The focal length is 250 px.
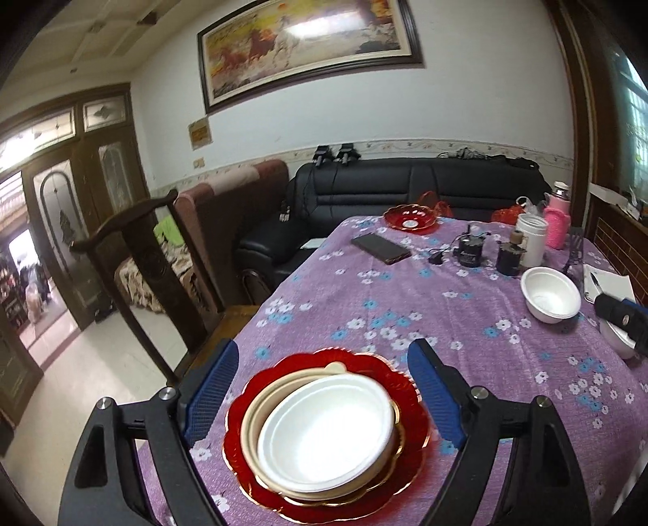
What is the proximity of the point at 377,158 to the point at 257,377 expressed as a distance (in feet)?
5.75

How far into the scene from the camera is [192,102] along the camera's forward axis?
1814mm

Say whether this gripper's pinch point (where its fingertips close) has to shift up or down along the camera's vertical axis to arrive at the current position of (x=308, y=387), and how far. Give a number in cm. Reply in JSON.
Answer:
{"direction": "down", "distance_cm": 8.7}

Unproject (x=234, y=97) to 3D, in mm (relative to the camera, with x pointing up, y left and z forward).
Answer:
(1542, 782, 1689)

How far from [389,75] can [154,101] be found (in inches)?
102.89

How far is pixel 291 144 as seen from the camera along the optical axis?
180.6cm

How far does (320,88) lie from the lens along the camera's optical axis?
148.7 centimetres

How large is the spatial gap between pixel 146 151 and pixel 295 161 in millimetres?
2195

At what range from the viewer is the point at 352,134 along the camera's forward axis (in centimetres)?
161.8

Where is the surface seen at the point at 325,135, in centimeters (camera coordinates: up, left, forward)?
(104.4, -1.4, 168.6)

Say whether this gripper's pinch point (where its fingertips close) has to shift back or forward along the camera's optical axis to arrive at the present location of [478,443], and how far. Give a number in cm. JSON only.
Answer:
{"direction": "back", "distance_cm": 8.2}

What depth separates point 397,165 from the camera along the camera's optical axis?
1.47 metres

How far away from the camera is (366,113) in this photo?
1498 millimetres

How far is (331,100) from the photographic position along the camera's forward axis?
1519 millimetres

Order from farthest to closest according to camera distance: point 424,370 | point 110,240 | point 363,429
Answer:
1. point 110,240
2. point 363,429
3. point 424,370

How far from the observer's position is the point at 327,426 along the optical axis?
210 mm

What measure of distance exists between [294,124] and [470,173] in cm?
134.5

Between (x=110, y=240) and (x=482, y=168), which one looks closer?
(x=482, y=168)

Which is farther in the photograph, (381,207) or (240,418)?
(381,207)

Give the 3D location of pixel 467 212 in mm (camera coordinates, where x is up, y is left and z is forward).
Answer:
(370, -881, 1314)

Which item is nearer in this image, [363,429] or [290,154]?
[363,429]

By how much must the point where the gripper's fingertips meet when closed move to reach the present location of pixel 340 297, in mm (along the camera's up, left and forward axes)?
(-11, -31, 324)

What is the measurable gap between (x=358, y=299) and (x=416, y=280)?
0.427 feet

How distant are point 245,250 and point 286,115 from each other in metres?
1.17

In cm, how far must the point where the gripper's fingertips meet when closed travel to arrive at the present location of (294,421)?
15.2

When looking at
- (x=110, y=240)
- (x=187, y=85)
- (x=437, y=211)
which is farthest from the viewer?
(x=110, y=240)

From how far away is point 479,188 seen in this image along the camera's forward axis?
127.4cm
